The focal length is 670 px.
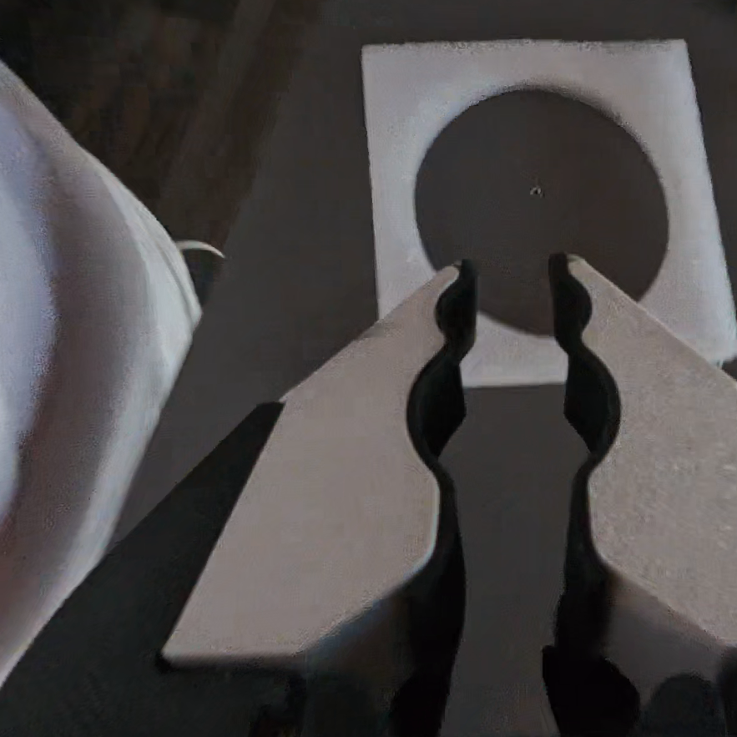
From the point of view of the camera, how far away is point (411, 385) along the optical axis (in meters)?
0.099

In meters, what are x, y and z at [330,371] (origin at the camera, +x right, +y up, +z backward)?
(-0.004, 0.000, -0.105)

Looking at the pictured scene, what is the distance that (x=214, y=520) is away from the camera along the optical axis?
0.085m

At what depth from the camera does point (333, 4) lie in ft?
0.810

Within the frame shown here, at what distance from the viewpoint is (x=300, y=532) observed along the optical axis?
0.081 meters

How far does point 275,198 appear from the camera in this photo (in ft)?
0.773

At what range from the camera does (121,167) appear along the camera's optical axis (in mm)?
1399

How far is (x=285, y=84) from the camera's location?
1.398 meters

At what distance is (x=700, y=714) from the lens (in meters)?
0.055

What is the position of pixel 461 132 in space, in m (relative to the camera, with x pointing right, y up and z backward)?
(0.035, 0.085, -0.233)

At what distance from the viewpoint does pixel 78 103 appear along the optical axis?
143.1 cm

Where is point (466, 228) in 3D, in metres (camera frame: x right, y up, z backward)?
(0.036, 0.049, -0.227)
